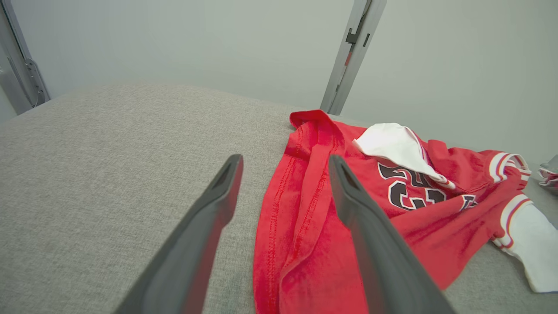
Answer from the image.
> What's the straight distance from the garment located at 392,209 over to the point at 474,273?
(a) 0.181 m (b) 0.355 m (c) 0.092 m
c
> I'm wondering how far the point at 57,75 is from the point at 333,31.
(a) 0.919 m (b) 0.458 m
a
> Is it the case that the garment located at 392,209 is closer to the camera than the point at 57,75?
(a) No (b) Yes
b
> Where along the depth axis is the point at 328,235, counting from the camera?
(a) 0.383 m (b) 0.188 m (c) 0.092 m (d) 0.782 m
b
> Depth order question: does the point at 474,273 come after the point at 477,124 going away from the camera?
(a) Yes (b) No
b
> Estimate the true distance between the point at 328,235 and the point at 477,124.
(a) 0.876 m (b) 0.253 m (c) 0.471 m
a
